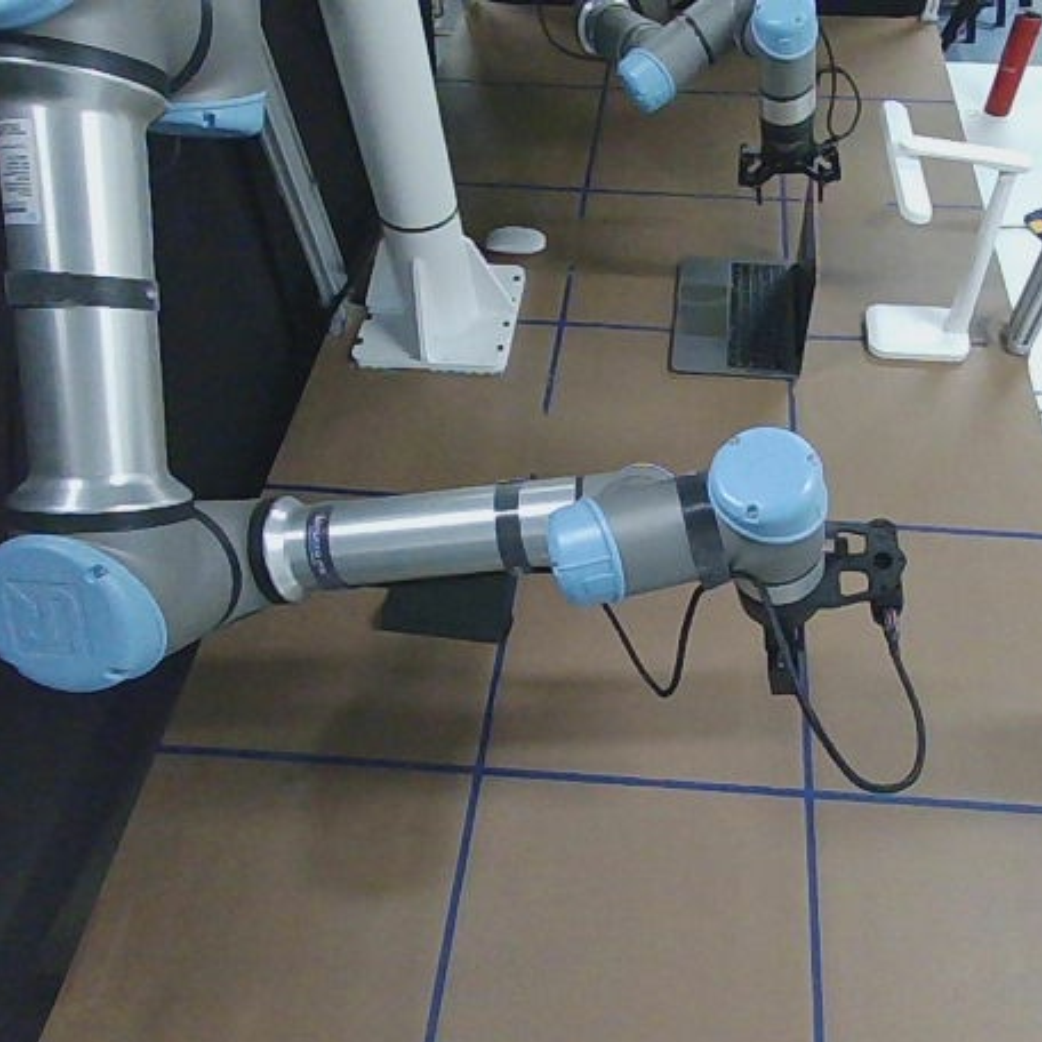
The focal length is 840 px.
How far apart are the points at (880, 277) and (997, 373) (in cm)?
29.6
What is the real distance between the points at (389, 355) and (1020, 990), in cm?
124.9
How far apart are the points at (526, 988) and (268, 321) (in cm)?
114.9
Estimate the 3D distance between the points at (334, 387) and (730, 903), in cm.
99.9
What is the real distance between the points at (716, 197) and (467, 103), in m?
0.65
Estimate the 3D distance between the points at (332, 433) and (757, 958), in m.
0.97
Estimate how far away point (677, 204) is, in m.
1.69
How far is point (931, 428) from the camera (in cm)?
134.5
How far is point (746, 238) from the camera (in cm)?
162.2
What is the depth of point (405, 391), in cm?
139.0
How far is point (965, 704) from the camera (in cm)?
107.5
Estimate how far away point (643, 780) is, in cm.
101.7
